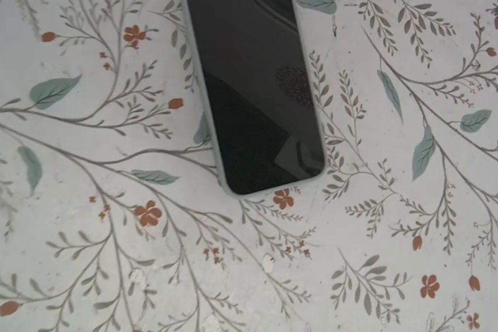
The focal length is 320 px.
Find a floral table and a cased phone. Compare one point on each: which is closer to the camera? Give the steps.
Floral table: pixel (478, 253), depth: about 24.1 cm
Cased phone: pixel (251, 67), depth: about 20.4 cm
Comparison: 20.4 < 24.1
Answer: cased phone
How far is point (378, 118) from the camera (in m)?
0.231
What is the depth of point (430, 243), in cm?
23.4
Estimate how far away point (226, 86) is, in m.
0.201
